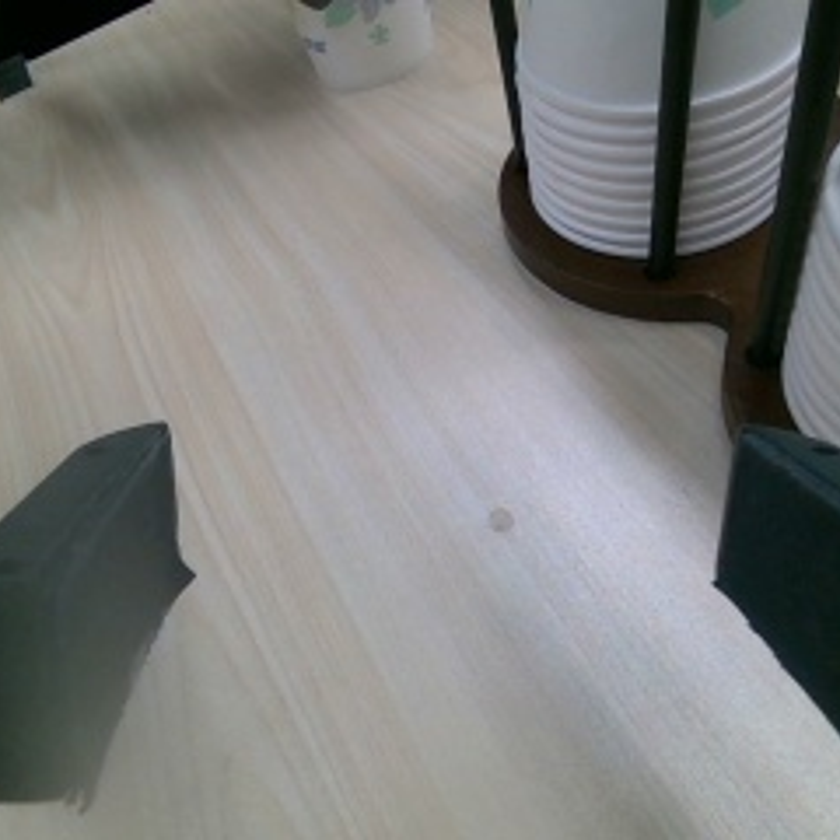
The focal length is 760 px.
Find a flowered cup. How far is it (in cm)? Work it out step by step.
Position in the image: (369, 36)
Edge pixels: (306, 45), (432, 45)
Apparent size = 432 − 306 = 126 px
True size ≈ 5.3 cm
Depth = focal length × true size / apparent size = 760 × 5.3 / 126 = 32.0 cm
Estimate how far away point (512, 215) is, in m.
0.233
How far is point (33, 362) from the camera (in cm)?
26.8
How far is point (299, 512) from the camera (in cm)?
20.1
